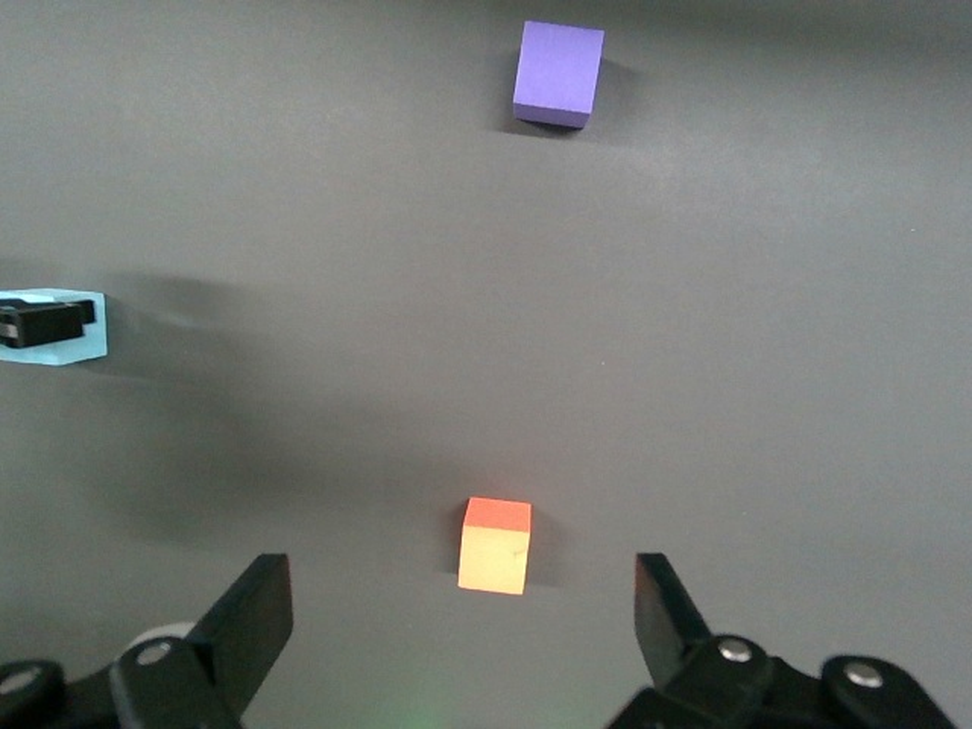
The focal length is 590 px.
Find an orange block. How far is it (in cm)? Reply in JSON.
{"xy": [497, 547], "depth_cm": 52.0}
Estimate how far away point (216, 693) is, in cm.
8.8
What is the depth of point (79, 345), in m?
0.55
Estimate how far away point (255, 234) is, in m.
0.54
